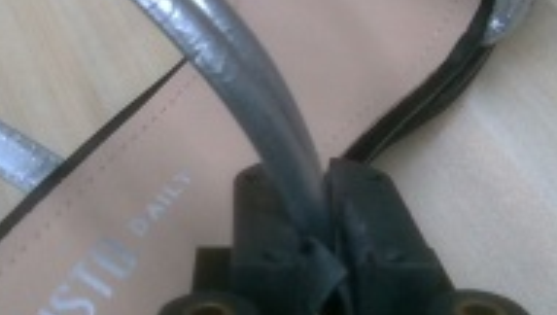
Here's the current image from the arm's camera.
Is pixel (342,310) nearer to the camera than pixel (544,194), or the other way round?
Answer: Pixel (342,310)
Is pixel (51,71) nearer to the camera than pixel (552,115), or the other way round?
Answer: Pixel (552,115)
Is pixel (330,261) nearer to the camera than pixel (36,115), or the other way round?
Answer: Pixel (330,261)
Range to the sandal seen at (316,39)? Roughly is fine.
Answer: 18 centimeters
